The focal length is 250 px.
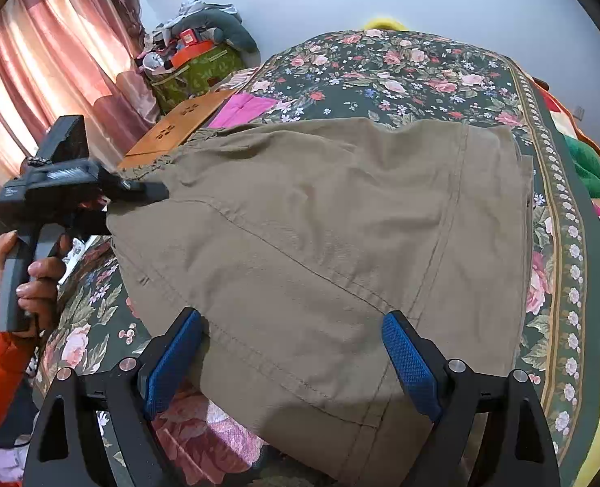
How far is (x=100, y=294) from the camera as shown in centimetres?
13.4

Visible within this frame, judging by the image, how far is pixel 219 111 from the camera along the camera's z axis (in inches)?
20.57

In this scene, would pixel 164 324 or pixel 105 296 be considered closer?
pixel 164 324

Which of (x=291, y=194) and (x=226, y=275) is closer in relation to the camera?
(x=226, y=275)

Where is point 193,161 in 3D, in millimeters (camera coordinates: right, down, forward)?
(-103, -80, 221)

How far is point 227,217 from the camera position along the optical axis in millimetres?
156

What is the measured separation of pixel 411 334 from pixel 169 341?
0.309ft

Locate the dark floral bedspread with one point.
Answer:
[401, 68]

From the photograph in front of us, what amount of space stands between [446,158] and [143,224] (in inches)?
10.29

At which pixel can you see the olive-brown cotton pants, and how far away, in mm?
(331, 239), 144 mm

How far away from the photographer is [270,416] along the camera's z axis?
0.274ft

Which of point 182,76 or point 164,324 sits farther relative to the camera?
point 182,76

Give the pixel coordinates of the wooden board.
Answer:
(176, 129)

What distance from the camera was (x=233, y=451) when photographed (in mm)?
70

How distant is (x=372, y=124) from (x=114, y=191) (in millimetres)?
256

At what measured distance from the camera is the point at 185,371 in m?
0.083

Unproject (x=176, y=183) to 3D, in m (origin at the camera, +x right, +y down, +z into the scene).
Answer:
(-0.111, -0.055, 0.204)

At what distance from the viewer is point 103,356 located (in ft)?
0.320

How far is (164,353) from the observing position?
0.073 meters

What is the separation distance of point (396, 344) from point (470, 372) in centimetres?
3.6
